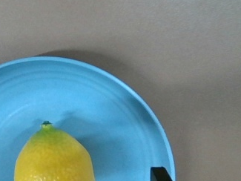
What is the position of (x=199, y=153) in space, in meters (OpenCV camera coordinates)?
(0.065, 0.052, 0.255)

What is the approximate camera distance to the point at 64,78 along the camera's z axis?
223mm

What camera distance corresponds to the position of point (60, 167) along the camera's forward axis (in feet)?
0.638

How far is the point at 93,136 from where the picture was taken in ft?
0.793

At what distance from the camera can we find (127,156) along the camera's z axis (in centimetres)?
24.4

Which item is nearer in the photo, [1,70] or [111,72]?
[1,70]

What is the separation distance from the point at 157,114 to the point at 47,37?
0.112 m

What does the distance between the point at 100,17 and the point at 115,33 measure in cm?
1.8

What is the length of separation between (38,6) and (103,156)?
136 millimetres

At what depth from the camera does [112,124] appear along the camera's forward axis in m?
0.238

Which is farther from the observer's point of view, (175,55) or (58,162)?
(175,55)

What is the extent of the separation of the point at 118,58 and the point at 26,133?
0.329 ft

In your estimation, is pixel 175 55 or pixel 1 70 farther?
pixel 175 55

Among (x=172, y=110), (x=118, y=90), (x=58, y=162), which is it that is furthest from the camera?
(x=172, y=110)

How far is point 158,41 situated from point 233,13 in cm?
6.1

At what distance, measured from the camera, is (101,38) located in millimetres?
232

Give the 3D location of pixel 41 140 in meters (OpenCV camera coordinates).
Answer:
(-0.057, 0.036, 0.206)

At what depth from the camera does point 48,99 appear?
232mm

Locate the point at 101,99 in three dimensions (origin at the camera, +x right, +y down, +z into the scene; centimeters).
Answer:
(-1.5, 0.7, 23.1)

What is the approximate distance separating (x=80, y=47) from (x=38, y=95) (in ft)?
0.170

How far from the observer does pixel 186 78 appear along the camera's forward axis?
0.790ft

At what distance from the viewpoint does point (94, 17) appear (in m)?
0.228

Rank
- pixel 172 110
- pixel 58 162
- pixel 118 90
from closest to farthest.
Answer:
pixel 58 162
pixel 118 90
pixel 172 110
